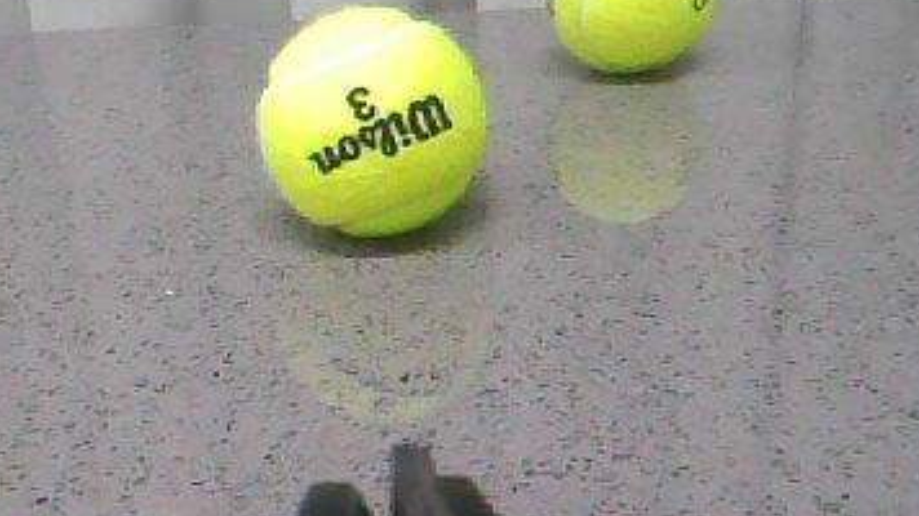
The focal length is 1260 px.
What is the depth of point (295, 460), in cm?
28.7
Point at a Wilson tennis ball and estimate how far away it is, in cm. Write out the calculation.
Position in the image: (373, 99)
Edges: (373, 6), (373, 236)
Span in pixels = 236 - 6 = 230 px
Actual span ≈ 6.9 cm
Distance from the camera = focal length * actual span / span in pixels = 1260 * 6.9 / 230 = 37.8 cm
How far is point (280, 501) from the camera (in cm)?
27.3
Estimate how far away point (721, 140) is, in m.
0.462
